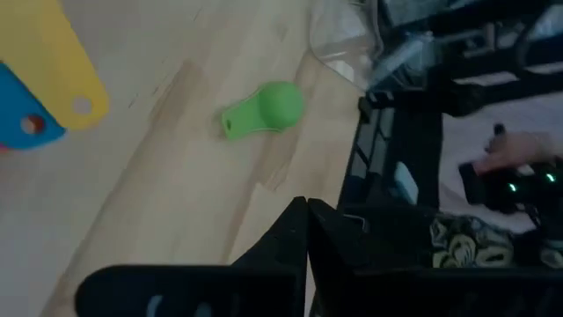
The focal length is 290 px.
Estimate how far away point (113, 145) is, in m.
0.22
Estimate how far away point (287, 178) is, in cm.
38.5
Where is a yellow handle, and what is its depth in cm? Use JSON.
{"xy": [44, 55], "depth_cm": 13.2}
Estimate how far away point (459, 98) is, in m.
0.58
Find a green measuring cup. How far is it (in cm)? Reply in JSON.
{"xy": [270, 111], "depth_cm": 33.4}
